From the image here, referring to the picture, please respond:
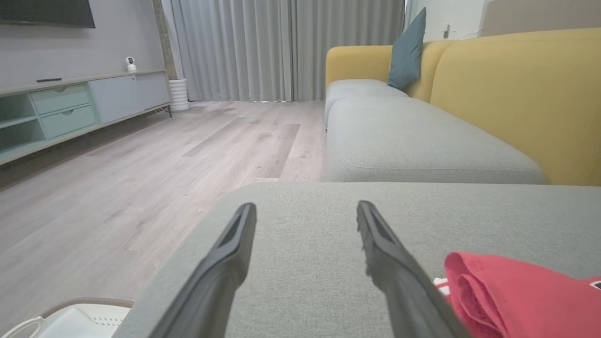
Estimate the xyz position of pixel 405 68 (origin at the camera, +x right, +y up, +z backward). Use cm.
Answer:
(73.5, 70.1, -183.5)

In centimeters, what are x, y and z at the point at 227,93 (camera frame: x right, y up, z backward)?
(-107.9, 111.5, -392.8)

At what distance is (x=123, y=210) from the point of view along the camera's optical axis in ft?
3.770

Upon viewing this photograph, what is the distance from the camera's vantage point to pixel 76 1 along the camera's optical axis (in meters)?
2.101

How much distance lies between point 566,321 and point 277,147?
5.856ft

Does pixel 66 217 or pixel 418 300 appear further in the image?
pixel 66 217

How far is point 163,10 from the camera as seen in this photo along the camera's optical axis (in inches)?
120.60

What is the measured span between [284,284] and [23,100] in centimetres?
212.3

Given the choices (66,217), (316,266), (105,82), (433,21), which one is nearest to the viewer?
(316,266)

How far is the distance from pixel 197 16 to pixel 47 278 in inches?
146.87

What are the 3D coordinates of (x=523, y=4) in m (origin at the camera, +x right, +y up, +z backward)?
(1.094, 0.813, -1.247)

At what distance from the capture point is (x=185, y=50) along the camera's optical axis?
375.3 centimetres

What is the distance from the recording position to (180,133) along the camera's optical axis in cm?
237.8

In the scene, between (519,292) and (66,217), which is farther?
(66,217)

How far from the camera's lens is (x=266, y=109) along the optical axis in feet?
10.831

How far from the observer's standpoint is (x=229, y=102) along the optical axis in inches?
150.79

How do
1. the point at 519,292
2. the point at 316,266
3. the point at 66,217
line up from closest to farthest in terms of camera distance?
the point at 519,292 → the point at 316,266 → the point at 66,217

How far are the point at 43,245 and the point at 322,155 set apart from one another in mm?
1416

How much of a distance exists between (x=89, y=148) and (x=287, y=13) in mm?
2770

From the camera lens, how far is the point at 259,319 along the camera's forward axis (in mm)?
244

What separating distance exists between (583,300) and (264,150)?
5.699 feet

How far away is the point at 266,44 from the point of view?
3626 mm

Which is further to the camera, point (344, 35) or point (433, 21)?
point (344, 35)
